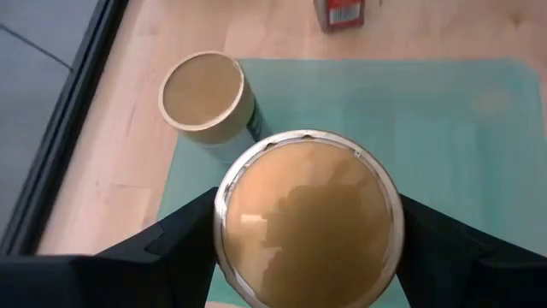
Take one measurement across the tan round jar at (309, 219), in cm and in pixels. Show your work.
Actual size ≈ 5.7 cm
Opposite edges: (214, 219), (403, 219)
Apparent size = 403 − 214 = 189 px
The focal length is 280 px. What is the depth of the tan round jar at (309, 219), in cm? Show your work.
Depth = focal length × actual size / apparent size = 280 × 5.7 / 189 = 8.4 cm
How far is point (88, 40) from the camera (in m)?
0.34
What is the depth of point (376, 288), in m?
0.08
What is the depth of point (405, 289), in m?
0.09
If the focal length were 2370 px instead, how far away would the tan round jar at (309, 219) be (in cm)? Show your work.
Depth = focal length × actual size / apparent size = 2370 × 5.7 / 189 = 71.5 cm
